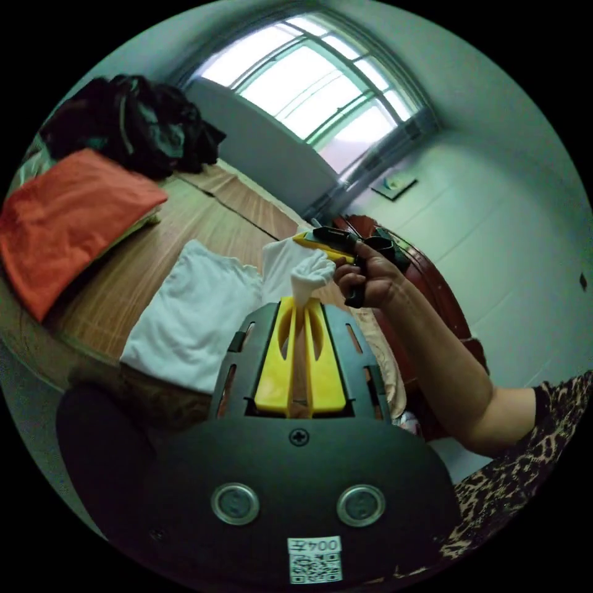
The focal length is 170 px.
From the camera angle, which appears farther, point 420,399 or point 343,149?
point 343,149

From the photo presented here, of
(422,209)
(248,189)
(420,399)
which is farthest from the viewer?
(422,209)

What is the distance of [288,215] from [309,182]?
3.850ft

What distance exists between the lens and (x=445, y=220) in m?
1.279

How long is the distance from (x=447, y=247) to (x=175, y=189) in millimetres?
2018

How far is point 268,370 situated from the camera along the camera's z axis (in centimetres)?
7.4

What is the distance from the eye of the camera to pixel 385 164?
6.793 ft

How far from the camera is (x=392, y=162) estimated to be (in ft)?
6.652

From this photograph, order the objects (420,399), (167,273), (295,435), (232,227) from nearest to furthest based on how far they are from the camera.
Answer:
(295,435), (167,273), (232,227), (420,399)

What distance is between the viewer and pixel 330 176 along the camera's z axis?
2.240 m

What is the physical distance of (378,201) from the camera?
2104 mm

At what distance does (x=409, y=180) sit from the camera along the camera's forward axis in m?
1.769

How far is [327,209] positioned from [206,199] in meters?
2.323

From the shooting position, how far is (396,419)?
764 millimetres

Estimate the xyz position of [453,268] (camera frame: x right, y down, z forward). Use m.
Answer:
(1.341, -0.294, 1.140)

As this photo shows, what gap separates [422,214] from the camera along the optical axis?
1511 mm

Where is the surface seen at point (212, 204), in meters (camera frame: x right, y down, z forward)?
(-0.400, -0.460, 0.688)

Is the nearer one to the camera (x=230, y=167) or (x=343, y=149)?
(x=230, y=167)

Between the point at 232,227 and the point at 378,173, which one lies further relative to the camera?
the point at 378,173

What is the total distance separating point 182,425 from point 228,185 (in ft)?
4.179

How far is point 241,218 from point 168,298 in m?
0.659

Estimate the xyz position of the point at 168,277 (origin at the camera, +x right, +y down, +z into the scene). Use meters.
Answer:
(-0.284, -0.054, 0.319)

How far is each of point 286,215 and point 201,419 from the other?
1.615 meters
